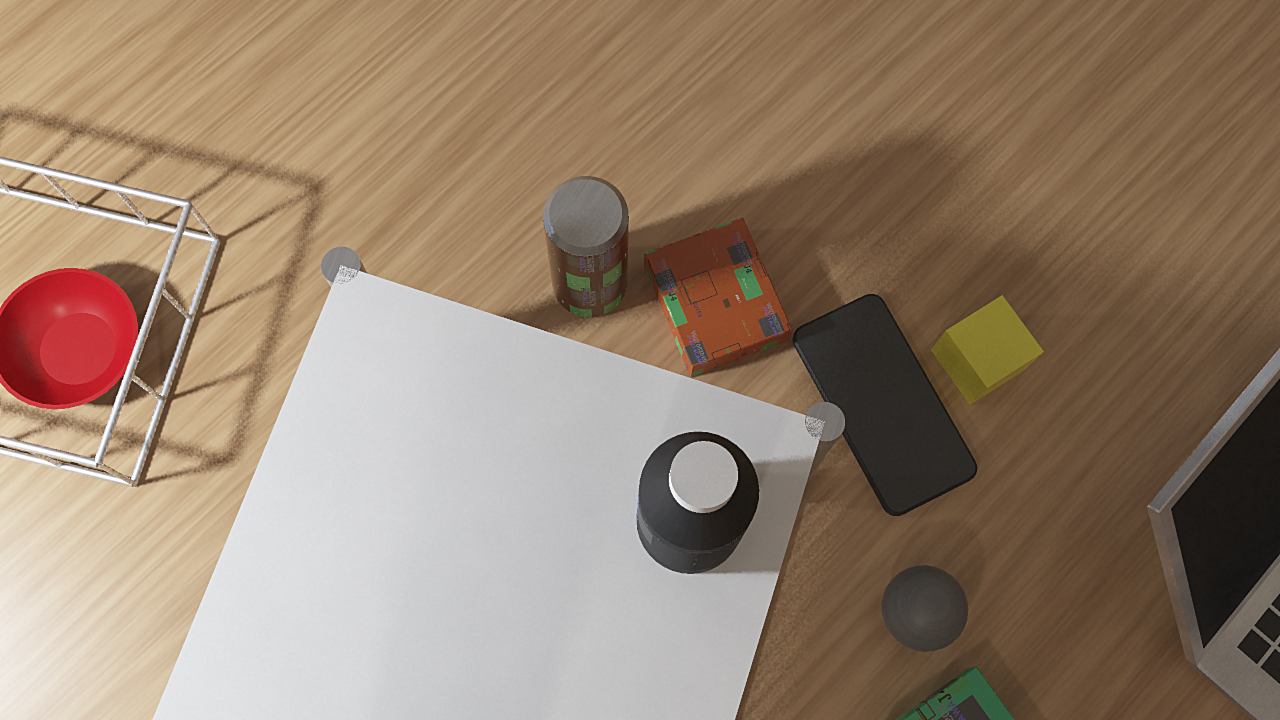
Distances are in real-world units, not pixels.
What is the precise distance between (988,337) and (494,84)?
15.77 inches

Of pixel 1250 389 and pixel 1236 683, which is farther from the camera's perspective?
pixel 1236 683

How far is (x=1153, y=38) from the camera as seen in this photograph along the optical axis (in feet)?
3.427

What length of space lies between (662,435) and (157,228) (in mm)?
447

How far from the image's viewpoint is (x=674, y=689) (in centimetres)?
71.1

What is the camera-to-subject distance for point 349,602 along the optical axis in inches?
28.37

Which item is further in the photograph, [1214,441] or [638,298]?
[638,298]

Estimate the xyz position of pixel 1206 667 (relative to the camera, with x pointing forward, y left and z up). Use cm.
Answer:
(90.7, -37.0, -20.1)

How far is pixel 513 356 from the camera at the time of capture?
75.8 cm

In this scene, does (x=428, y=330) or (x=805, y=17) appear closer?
(x=428, y=330)

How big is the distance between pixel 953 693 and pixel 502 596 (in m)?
0.330

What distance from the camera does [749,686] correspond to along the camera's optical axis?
91.1cm

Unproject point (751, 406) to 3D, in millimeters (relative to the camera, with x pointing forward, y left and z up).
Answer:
(752, -60, -25)

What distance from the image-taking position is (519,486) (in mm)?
738

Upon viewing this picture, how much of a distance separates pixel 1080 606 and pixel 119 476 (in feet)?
2.102

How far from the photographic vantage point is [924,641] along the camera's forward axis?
87.8 cm

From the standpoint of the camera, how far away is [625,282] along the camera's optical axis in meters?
0.956
